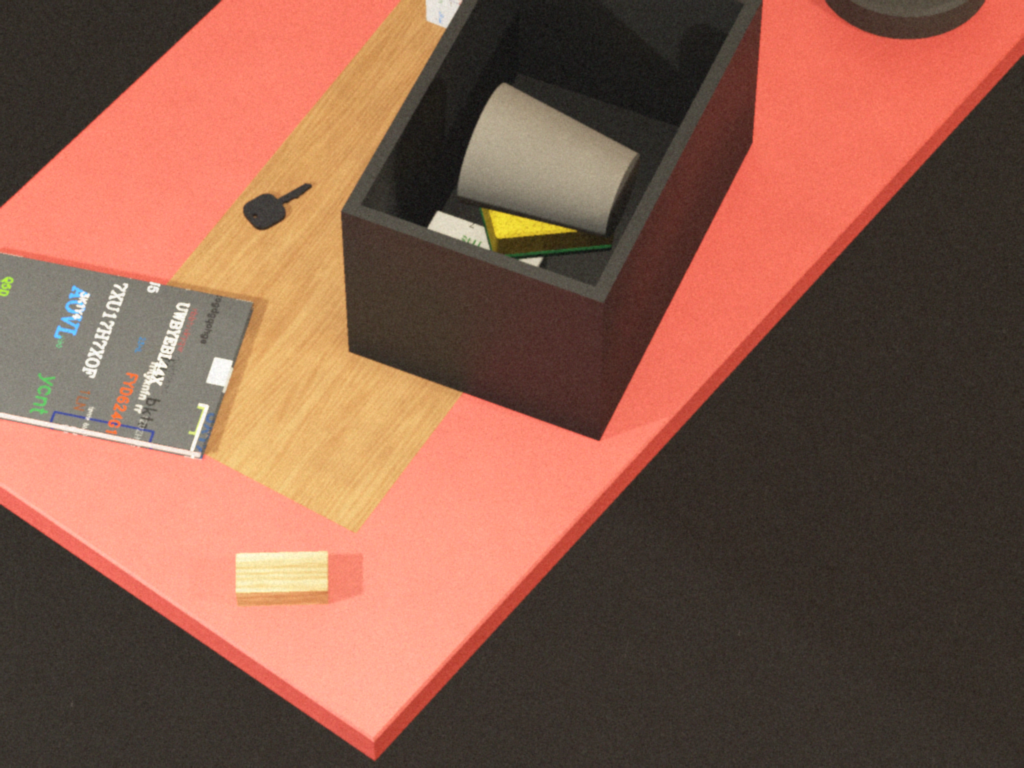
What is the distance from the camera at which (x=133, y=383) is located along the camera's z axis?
3.08m

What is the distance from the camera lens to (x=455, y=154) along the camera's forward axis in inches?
124.42

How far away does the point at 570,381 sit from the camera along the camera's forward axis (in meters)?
3.01

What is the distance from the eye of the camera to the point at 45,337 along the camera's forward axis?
10.176ft

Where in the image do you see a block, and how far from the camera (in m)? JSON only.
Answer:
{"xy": [282, 579], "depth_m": 2.970}

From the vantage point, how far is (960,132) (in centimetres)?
407.4

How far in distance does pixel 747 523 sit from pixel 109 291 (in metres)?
0.88

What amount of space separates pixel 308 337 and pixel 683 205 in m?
0.29

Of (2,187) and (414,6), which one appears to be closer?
(414,6)

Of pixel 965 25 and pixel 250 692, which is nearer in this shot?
pixel 965 25

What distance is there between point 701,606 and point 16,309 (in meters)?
0.88

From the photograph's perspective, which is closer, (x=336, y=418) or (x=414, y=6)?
(x=336, y=418)

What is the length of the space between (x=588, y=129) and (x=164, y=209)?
36.8cm

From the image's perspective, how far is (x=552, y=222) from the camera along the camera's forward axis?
300.2 cm

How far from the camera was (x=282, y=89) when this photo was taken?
324.9cm

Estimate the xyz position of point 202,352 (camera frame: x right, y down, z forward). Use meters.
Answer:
(-0.226, -0.023, 3.094)

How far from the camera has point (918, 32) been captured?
3.27 m

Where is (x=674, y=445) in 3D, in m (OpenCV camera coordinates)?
(0.149, 0.056, 3.864)
